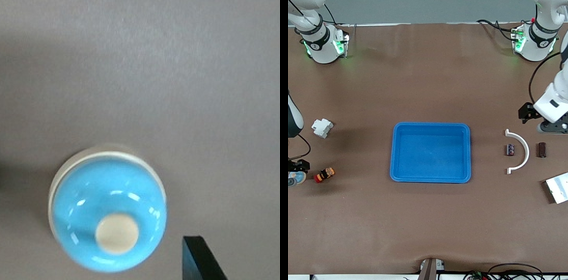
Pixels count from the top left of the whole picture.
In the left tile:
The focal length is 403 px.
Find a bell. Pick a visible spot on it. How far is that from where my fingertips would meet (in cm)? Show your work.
Where the fingertips would meet: at (63, 245), depth: about 16.4 cm
Bell: at (106, 208), depth: about 18.9 cm
Forward = object depth - fingertip depth = 18.9 - 16.4 = 2.5 cm
Right of the fingertips: about 1.8 cm
Down from the fingertips: about -0.8 cm
Total distance = sqrt(forward^2 + right^2 + down^2) = sqrt(2.5^2 + 1.8^2 + (-0.8)^2) = 3.2 cm
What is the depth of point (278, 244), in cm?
23.6
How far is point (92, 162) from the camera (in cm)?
20.5
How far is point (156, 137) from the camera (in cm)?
22.2
